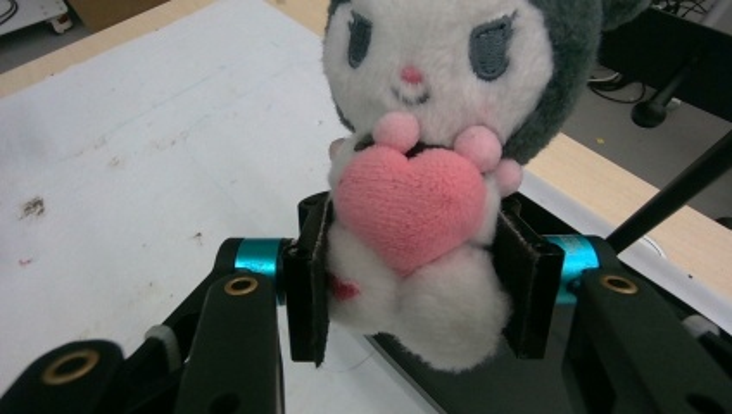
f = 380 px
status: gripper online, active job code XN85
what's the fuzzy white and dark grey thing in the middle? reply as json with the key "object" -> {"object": "plush toy"}
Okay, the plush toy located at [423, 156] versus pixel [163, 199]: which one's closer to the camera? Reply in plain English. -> The plush toy located at [423, 156] is closer to the camera.
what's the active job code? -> it's XN85
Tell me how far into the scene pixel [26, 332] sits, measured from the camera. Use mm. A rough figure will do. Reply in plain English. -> It's roughly 268 mm from the lens.
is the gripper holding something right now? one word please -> yes
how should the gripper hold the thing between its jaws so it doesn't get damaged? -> gently, with a light squeeze
